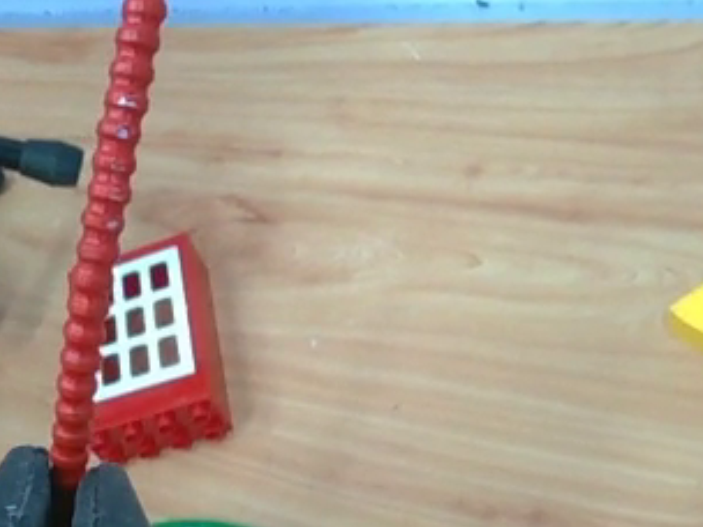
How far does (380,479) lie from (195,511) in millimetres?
80

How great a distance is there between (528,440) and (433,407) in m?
0.040

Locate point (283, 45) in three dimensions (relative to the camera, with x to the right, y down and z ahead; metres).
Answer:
(-0.041, -0.124, 0.584)

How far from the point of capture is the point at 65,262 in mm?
526

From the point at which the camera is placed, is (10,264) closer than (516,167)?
No

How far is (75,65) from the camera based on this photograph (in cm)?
62.6

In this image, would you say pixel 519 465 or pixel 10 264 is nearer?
pixel 519 465

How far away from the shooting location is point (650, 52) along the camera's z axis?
518 millimetres

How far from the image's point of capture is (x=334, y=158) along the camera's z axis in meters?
0.526

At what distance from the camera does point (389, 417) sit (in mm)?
432

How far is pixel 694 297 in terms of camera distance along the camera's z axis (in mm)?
419

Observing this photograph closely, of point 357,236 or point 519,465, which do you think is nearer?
point 519,465

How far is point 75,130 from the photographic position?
0.588 meters

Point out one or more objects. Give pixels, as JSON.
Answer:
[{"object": "red ribbed cable", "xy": [119, 109]}]

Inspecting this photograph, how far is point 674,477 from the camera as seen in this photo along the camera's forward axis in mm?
394

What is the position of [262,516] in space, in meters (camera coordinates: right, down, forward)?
(-0.037, 0.106, 0.415)

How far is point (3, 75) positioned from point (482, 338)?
37.9 centimetres

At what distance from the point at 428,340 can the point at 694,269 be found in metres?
0.107
